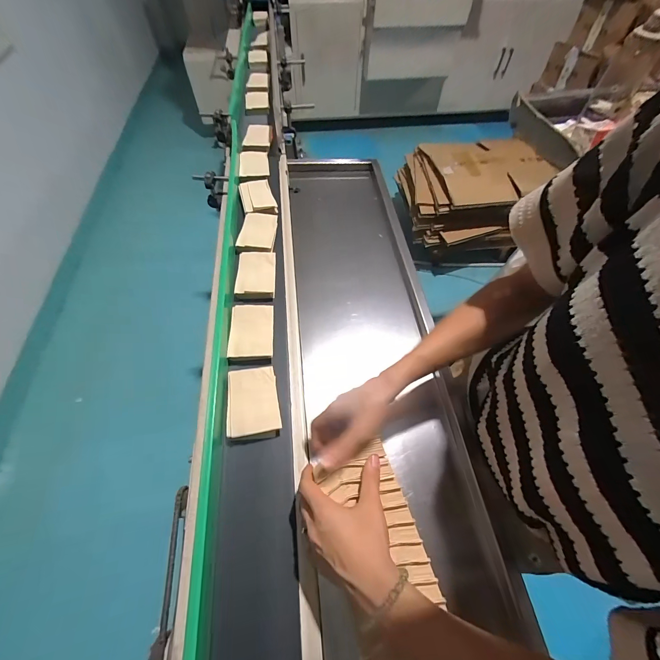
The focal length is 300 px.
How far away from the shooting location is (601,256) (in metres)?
0.25

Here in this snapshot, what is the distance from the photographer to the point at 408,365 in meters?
0.38

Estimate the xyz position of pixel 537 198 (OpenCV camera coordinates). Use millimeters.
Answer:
(209, -133, 307)

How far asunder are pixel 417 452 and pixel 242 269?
1.487 feet

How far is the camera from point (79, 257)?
186.5 cm

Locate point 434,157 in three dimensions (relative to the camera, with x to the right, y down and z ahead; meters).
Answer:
(0.581, -0.960, 1.694)

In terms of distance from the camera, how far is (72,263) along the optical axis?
1.85 m

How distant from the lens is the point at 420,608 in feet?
0.84

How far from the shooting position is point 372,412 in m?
0.37

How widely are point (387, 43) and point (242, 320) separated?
242.2 cm

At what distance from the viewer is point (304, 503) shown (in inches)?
14.25

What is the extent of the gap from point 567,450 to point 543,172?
1.78 m

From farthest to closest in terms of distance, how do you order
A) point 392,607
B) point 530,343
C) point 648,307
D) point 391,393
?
point 391,393 > point 530,343 > point 392,607 > point 648,307

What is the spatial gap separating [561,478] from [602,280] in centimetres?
16.5

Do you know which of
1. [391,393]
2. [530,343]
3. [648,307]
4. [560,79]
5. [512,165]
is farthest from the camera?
[560,79]

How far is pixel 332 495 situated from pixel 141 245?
7.522 feet

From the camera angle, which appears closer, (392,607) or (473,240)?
(392,607)

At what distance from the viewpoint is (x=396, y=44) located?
6.637 feet

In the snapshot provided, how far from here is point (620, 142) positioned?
24.1 centimetres

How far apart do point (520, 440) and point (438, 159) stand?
176.2cm

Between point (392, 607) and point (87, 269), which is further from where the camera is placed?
point (87, 269)

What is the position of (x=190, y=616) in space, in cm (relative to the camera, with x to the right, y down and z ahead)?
(-16.5, 33.8, 35.9)

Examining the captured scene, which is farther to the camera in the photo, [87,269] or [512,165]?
[87,269]
